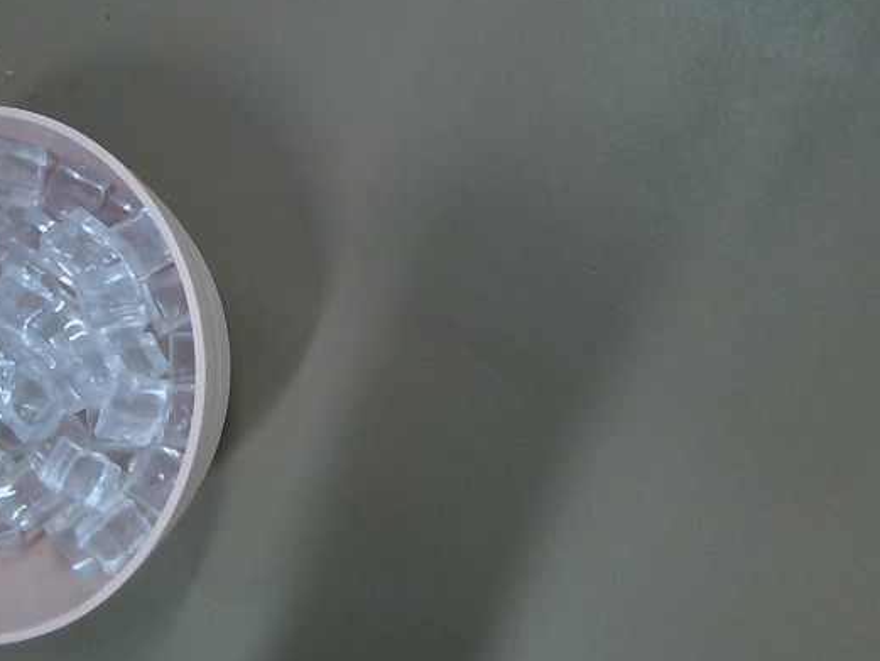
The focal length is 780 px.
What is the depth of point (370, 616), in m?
0.342
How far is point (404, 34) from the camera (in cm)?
34.6
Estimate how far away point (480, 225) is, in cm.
33.4
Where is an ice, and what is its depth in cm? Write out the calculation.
Location: (75, 186)
Edge pixels: (48, 180), (99, 205)
Size in the image = √((99 - 48)² + (205 - 180)²) = 57 px
Real size ≈ 2.4 cm
Distance from the camera = focal length × real size / size in the image = 780 × 2.4 / 57 = 32.8 cm
